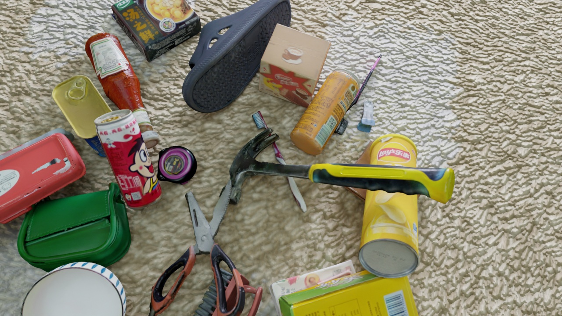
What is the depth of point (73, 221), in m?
0.53
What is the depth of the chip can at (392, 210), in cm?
54.7
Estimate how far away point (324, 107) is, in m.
0.63
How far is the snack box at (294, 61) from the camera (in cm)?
66.4
